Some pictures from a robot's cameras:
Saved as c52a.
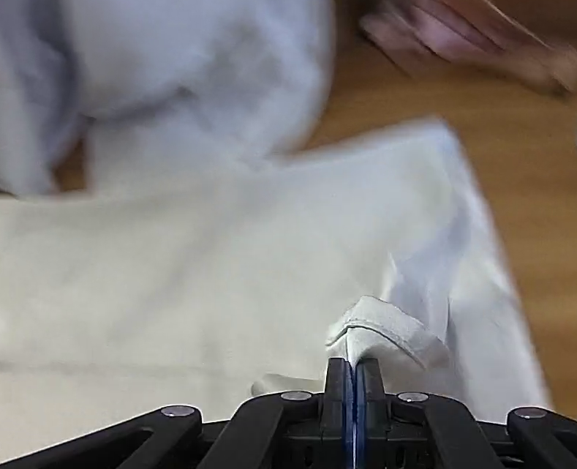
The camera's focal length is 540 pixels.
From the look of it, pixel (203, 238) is 37.5 cm from the camera.
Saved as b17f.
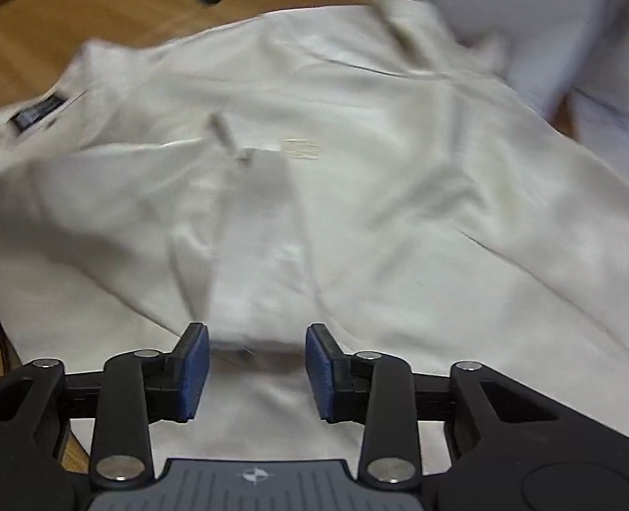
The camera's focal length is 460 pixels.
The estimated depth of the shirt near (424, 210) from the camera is 30.0 cm.
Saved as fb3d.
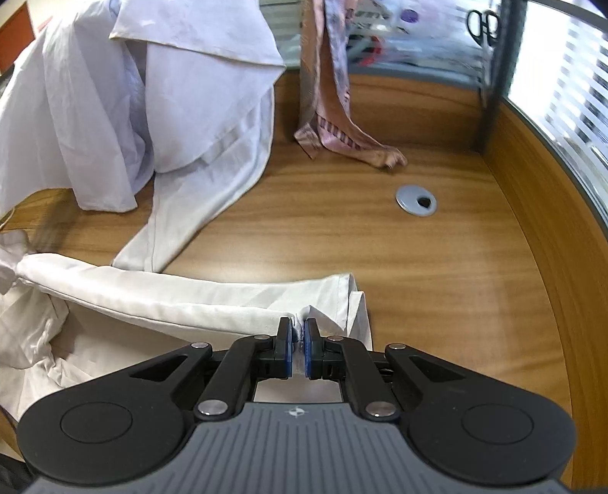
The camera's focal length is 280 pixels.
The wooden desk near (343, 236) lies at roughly 36.0 cm from the camera.
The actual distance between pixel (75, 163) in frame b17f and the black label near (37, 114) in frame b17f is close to 9.4 cm.
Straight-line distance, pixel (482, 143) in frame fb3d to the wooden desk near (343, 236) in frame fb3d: 36.3 cm.
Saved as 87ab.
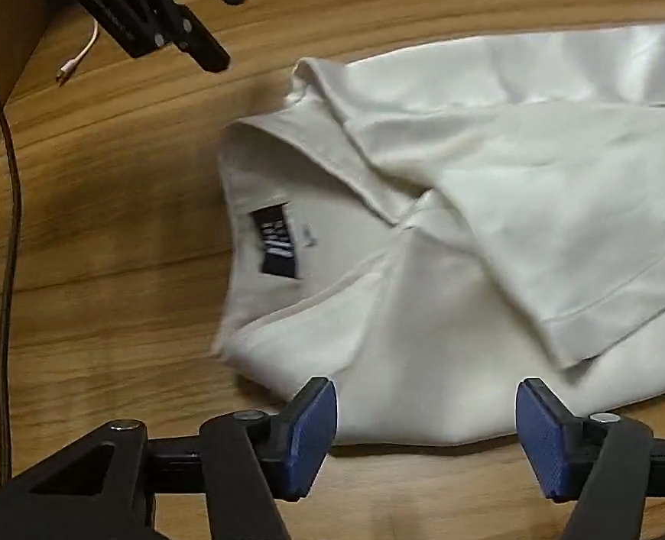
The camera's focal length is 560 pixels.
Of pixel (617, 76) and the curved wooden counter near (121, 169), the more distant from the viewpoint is the curved wooden counter near (121, 169).
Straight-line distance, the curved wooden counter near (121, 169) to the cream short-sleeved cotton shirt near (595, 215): 29.9 cm.
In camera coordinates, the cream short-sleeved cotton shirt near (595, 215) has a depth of 25.5 cm.
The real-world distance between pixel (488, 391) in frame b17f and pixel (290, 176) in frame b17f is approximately 23.3 cm.
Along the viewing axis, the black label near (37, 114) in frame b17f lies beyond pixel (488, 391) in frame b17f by 23.0 cm.
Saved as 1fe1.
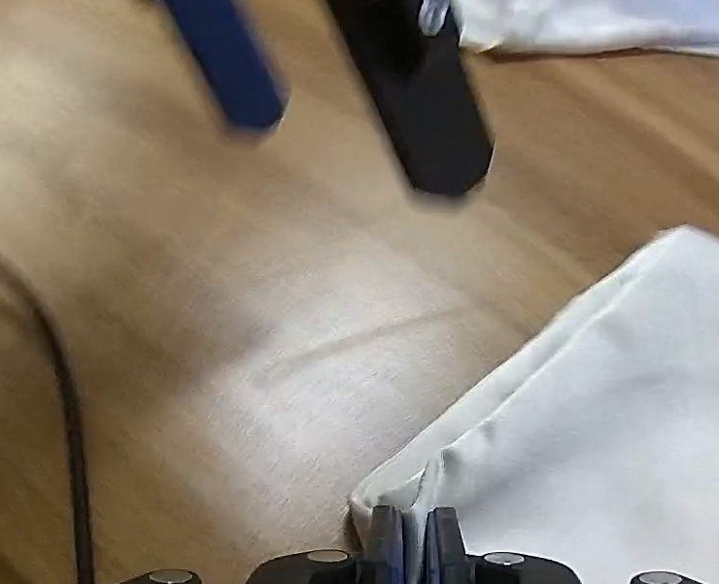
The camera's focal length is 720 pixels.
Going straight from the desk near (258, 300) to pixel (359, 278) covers 3.5 cm.
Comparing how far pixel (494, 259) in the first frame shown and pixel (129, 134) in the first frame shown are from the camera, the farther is pixel (129, 134) in the first frame shown.
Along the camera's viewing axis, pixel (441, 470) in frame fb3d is 3.7 cm out.
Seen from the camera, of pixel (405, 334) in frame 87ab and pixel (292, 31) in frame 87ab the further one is pixel (292, 31) in frame 87ab.
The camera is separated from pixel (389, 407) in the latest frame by 21.6 cm.
